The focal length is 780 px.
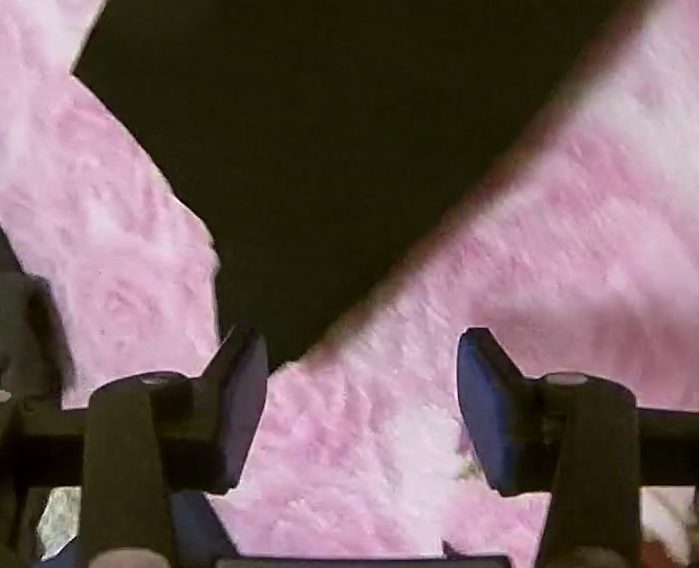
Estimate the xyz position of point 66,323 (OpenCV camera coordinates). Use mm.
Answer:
(-157, 24, 422)

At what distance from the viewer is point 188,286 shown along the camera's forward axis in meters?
0.348

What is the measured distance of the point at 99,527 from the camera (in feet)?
0.243

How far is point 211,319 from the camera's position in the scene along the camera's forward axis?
0.342 metres

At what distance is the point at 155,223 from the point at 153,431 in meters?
0.268

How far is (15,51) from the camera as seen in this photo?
39.7 centimetres

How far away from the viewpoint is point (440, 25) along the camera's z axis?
0.204 m

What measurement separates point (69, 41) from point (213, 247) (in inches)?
5.90

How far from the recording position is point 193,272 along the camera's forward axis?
34.2 cm

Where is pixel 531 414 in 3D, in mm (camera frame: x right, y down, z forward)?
(25, 18, 107)

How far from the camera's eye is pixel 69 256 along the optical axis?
405 millimetres

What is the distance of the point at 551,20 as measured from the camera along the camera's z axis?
18.4 centimetres

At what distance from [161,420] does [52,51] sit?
32.8cm

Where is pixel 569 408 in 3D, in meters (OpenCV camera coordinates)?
(0.029, 0.017, 0.103)

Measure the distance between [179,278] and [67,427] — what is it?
0.840 feet

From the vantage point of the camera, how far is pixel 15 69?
15.78 inches

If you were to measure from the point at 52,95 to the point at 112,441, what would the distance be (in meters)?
0.337
